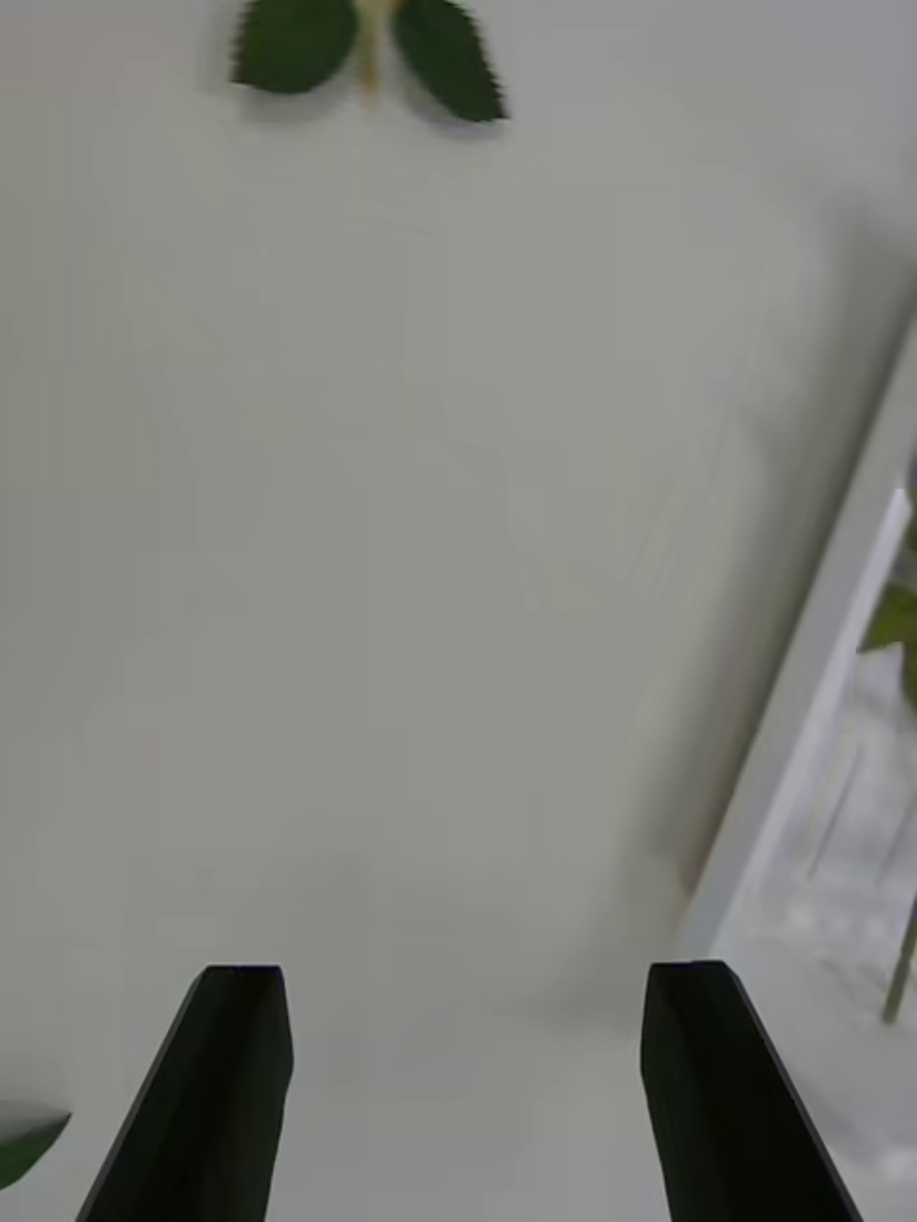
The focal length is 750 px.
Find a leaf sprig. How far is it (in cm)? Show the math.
Location: (444, 48)
Opposite edges: (239, 29), (489, 65)
Size in pixels = √((489 − 239)² + (65 − 29)²) = 253 px
Real size ≈ 7.9 cm
Depth = focal length × real size / size in pixels = 750 × 7.9 / 253 = 23.4 cm
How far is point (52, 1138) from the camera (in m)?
0.300
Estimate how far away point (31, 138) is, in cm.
21.8
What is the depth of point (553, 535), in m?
0.295
